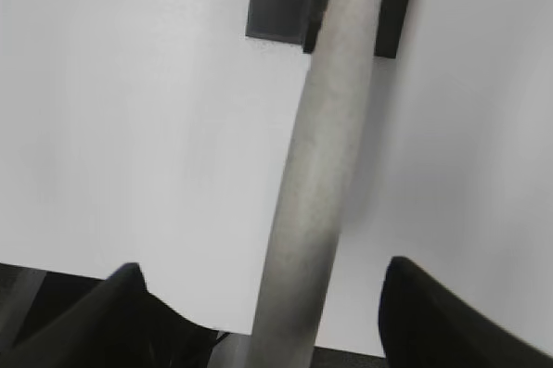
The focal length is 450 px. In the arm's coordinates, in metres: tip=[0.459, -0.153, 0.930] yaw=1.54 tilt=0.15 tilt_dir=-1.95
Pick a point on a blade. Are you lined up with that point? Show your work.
Blade: pixel (310, 201)
Spot straight below the gripper: (266, 293)
Offset right in the picture ≈ 0.011 m
Offset up in the picture ≈ 0.026 m
Picture right, in the arm's axes = (cos(yaw), sin(yaw)) = (cos(1.54), sin(1.54)) = (0.031, 1.000)
Picture up, in the arm's axes = (-sin(yaw), cos(yaw)) = (-1.000, 0.031)
Move = offset right × picture right + offset up × picture up = 0.011 × (0.031, 1.000) + 0.026 × (-1.000, 0.031) = (-0.026, 0.012) m
Goal = tip + move = (0.459, -0.153) + (-0.026, 0.012) = (0.433, -0.141) m
Distance to move = √((-0.026)² + 0.012²) = 0.029 m
Lined up (within 0.02 m)? 0.029 ≥ 0.02, so no
